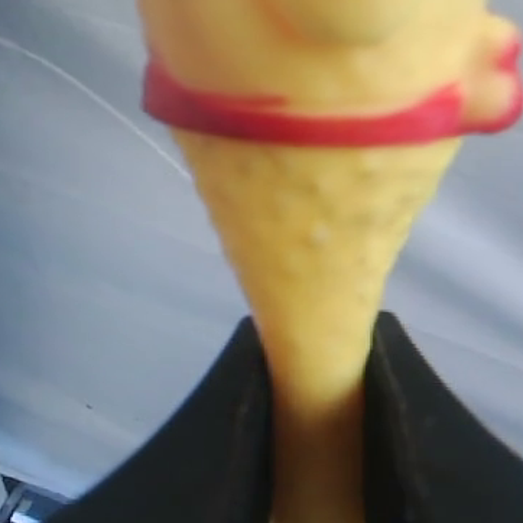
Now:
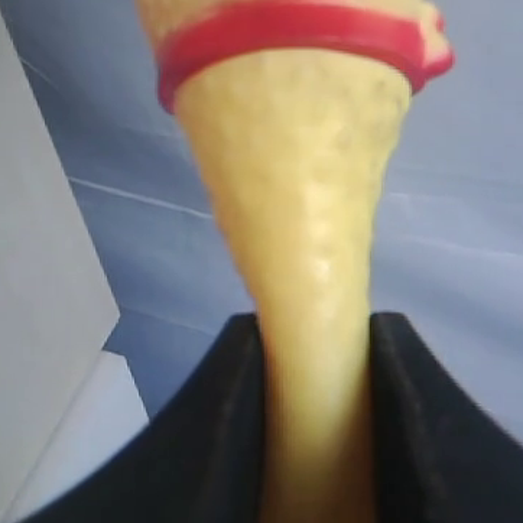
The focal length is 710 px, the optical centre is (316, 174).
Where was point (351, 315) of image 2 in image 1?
moved
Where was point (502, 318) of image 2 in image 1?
hidden
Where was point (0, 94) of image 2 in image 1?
out of view
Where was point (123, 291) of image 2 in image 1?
out of view
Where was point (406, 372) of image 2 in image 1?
on the gripper
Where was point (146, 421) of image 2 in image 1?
out of view
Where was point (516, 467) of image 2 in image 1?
on the gripper
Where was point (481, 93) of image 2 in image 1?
out of view
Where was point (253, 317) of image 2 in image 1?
on the gripper
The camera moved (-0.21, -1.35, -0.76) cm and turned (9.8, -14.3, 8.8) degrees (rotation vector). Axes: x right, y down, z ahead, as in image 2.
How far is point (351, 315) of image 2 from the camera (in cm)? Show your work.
In image 1: it moved, so can't triangulate
Depth by eye ≈ 10.2 cm
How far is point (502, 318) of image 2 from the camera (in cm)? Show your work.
In image 1: hidden, so can't triangulate
Depth by eye ≈ 61.9 cm
